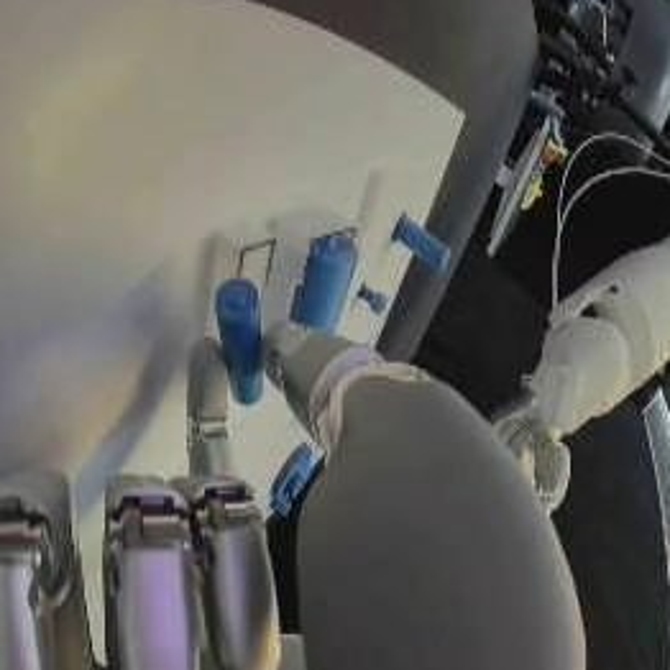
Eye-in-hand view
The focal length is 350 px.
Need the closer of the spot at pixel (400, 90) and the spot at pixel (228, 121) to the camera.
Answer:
spot at pixel (228, 121)
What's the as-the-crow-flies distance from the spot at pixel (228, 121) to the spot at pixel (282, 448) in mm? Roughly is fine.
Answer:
244
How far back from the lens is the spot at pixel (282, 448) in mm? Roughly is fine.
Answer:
303
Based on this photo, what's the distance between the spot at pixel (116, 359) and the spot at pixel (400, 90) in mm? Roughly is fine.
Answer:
182
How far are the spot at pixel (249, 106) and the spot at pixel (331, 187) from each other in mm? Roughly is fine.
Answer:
69
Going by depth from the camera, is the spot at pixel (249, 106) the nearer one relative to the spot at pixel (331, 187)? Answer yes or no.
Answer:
Yes
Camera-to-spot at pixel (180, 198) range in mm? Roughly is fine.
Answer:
101
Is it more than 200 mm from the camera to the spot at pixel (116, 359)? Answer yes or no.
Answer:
No
